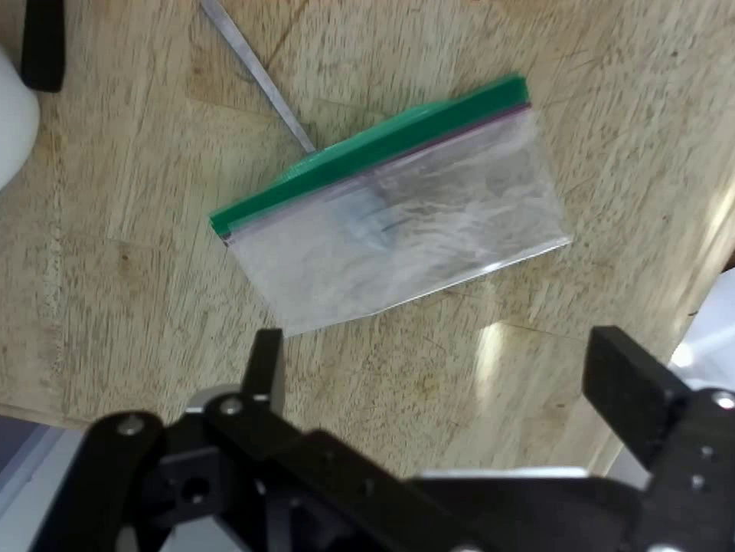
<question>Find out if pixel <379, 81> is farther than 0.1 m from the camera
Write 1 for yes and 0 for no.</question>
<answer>1</answer>
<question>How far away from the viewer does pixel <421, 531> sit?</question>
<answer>0.074 m</answer>
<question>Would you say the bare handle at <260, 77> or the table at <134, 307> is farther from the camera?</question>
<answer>the table</answer>
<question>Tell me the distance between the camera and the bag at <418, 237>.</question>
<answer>0.301 m</answer>
